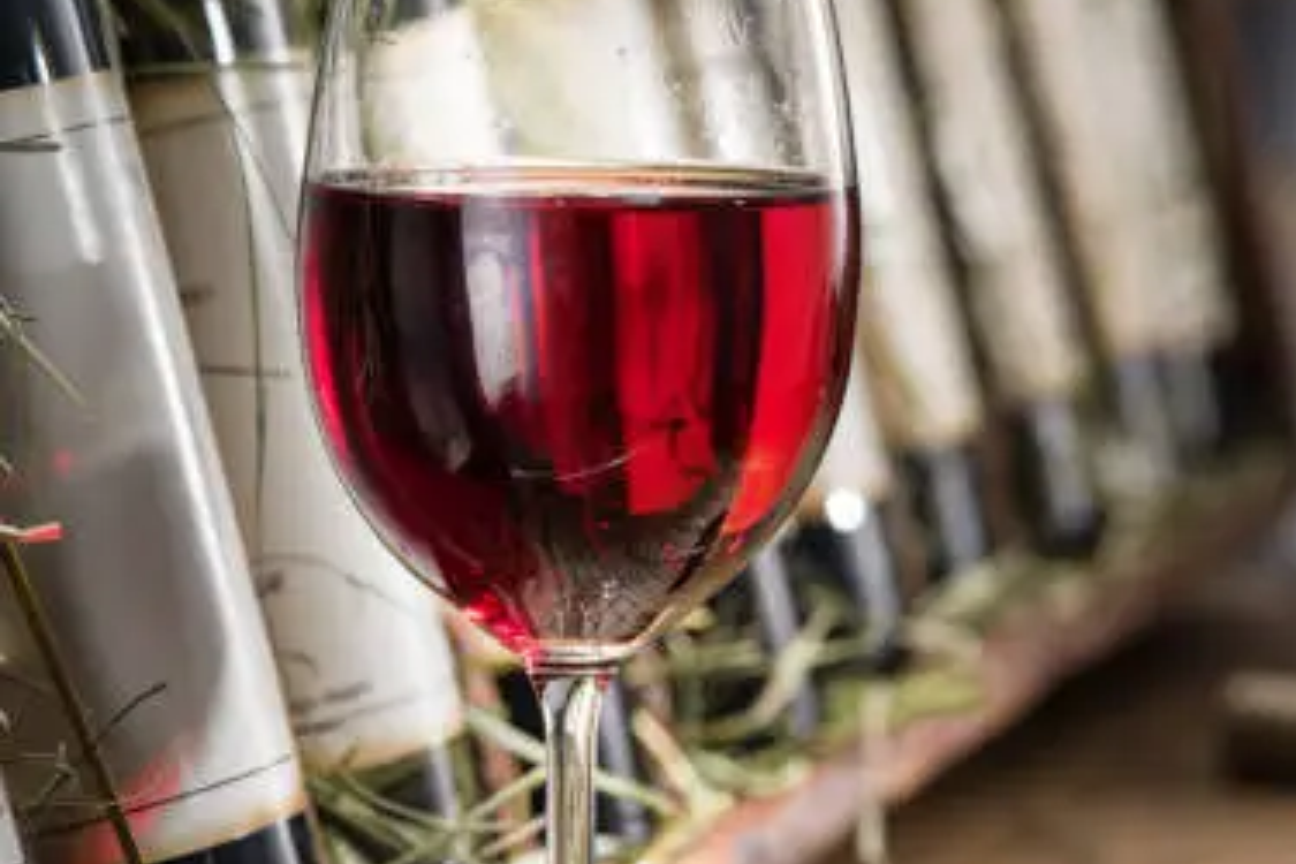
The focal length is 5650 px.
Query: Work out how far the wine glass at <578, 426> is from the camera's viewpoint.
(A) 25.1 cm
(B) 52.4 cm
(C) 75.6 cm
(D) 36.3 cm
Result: C
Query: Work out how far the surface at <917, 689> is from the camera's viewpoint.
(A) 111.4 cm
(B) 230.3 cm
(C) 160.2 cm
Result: A
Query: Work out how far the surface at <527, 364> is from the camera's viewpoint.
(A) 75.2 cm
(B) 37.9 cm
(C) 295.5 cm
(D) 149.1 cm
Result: A
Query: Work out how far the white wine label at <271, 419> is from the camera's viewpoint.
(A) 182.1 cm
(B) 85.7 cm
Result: B
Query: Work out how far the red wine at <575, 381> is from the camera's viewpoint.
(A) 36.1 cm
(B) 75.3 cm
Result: B
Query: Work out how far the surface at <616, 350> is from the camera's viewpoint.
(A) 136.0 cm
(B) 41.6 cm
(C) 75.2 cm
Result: C
